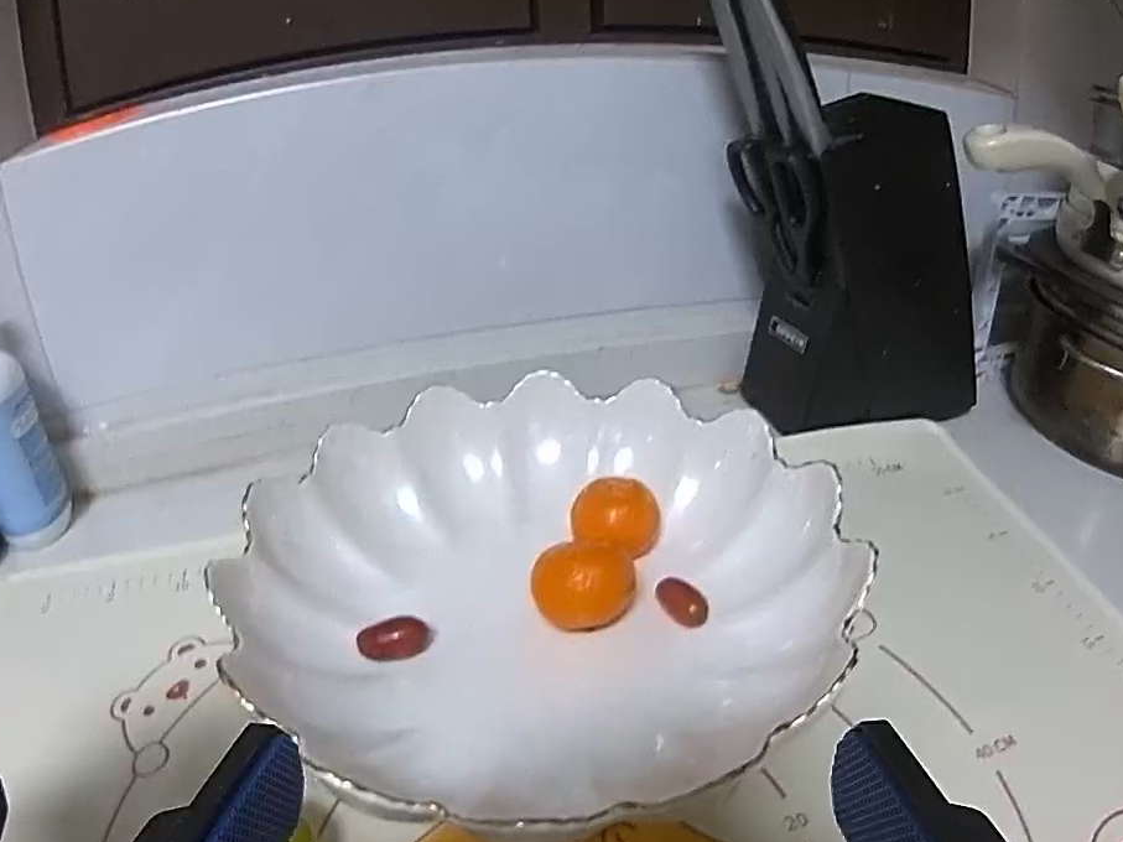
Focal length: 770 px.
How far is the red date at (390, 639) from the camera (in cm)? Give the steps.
Physical size: about 3.5 cm
Endpoints: (358, 648), (430, 630)
Size in the image = sqrt((430 - 358)^2 + (648 - 630)^2) = 74 px
Depth = focal length * physical size / size in the image = 770 * 3.5 / 74 = 36.4 cm
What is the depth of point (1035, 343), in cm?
50.8
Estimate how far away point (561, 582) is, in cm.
34.1
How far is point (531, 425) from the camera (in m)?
0.432
